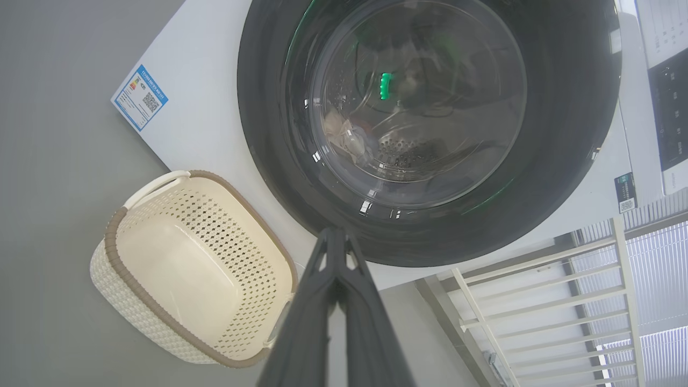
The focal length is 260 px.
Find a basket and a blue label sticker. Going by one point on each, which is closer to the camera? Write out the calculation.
Basket: at (194, 273), depth ≈ 50.5 cm
Blue label sticker: at (142, 98), depth ≈ 44.9 cm
Compare the depths: 44.9 < 50.5
Closer to the camera: blue label sticker
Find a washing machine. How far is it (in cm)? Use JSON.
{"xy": [416, 122], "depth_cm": 39.5}
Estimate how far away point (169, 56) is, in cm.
40.3
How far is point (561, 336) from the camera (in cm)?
136.5
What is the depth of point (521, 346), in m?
1.473
